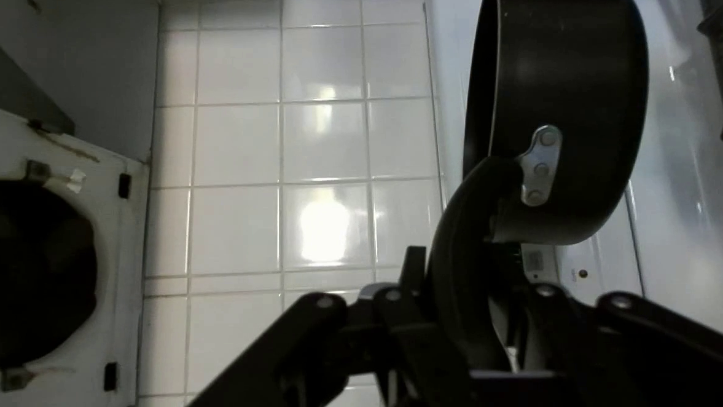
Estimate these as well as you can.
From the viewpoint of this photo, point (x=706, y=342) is 9.9 cm away.
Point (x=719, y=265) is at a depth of 42.5 cm.
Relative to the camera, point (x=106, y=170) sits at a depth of 53.8 cm.
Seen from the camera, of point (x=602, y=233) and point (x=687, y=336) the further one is point (x=602, y=233).
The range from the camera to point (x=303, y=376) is 10.0 cm.
